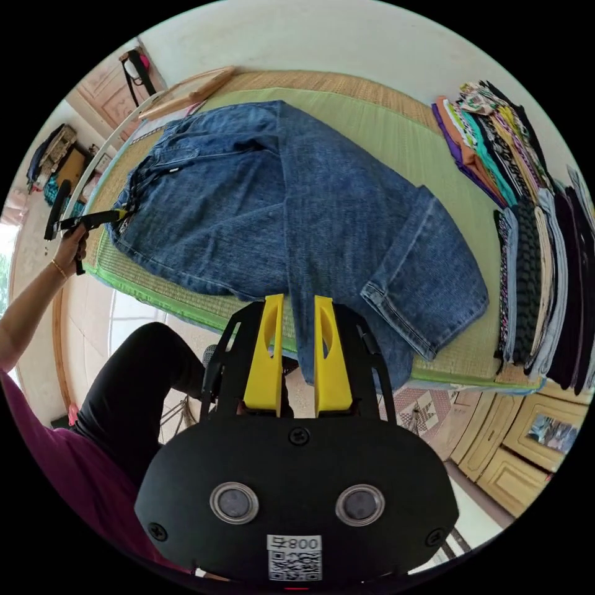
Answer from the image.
- Find the depth of the surface at (202, 189).
(A) 0.177 metres
(B) 0.281 metres
- B
- What's the distance to the surface at (322, 219) from the camera position?
(A) 0.118 metres
(B) 0.054 metres
(C) 0.259 metres
- C
- Looking at this photo, what's the depth of the surface at (255, 225)?
(A) 0.272 metres
(B) 0.163 metres
- A
- Estimate the camera's range to the surface at (351, 181).
(A) 0.144 metres
(B) 0.084 metres
(C) 0.246 metres
- C
